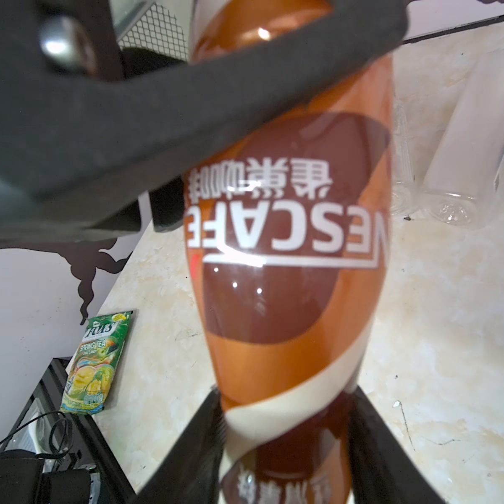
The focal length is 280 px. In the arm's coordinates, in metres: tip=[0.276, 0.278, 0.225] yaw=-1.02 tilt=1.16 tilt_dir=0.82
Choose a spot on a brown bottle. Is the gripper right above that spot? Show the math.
Brown bottle: at (284, 244)
Where the gripper would land: (279, 400)
Error right in the picture ≈ 0.030 m
Error up in the picture ≈ 0.019 m
Picture right, in the arm's axes = (cos(yaw), sin(yaw)) = (cos(-1.02), sin(-1.02)) = (0.523, -0.852)
Picture up, in the arm's axes = (-sin(yaw), cos(yaw)) = (0.852, 0.523)
Move = error right × picture right + error up × picture up = 0.030 × (0.523, -0.852) + 0.019 × (0.852, 0.523) = (0.032, -0.016) m
Goal = tip + move = (0.276, 0.278) + (0.032, -0.016) = (0.308, 0.262) m
Length of the move = √(0.032² + (-0.016)²) = 0.036 m
Lined up (within 0.02 m)? 0.036 ≥ 0.02, so no
